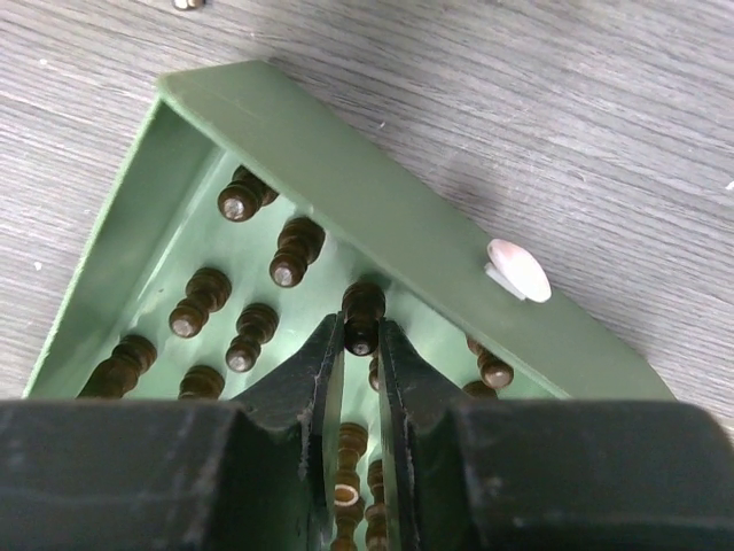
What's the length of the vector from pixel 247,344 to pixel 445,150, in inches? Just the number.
3.7
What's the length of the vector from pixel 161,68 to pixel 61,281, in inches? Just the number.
3.9
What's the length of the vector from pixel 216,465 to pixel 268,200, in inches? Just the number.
4.6
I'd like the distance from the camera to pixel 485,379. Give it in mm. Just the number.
152
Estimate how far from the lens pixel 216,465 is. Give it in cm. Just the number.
3.5
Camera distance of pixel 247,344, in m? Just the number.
0.158
